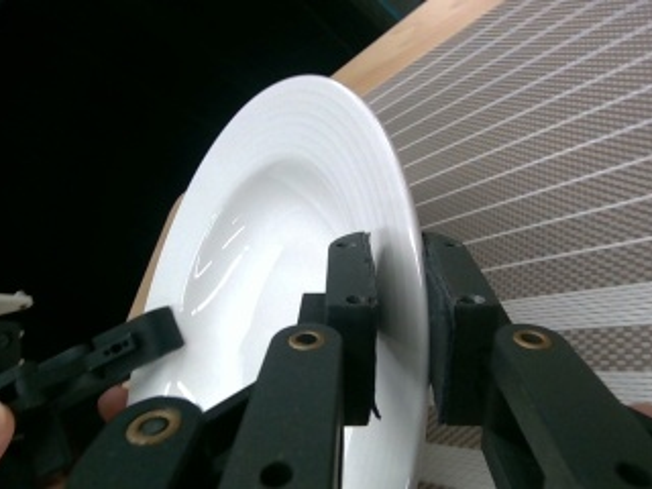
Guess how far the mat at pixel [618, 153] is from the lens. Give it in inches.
It's roughly 5 inches from the lens.
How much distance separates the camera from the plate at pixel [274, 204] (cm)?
Close to 20 centimeters.
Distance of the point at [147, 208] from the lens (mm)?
Looks like 1246 millimeters.
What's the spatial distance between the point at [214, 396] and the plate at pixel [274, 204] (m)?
0.10 meters or so.
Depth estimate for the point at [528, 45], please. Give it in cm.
18 centimeters.
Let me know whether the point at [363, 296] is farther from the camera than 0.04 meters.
yes
